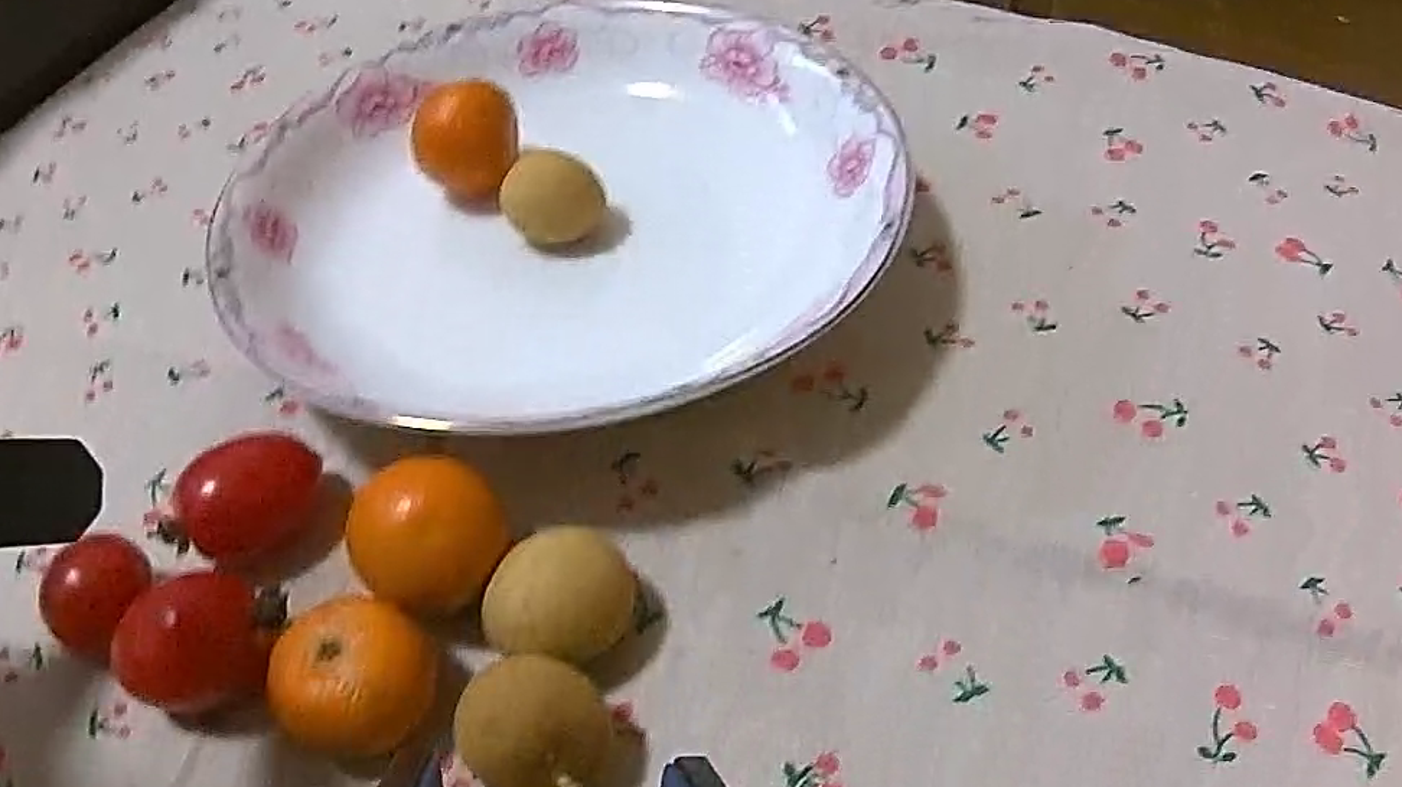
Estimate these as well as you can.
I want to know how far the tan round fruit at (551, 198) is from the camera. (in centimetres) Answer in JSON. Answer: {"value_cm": 27.6}
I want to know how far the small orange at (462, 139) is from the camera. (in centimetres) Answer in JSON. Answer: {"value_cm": 28.9}
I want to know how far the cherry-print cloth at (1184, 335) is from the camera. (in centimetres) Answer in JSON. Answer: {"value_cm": 24.3}
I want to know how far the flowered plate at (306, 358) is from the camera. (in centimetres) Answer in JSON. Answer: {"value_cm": 25.7}
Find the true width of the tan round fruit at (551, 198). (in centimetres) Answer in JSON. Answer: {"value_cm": 3.1}
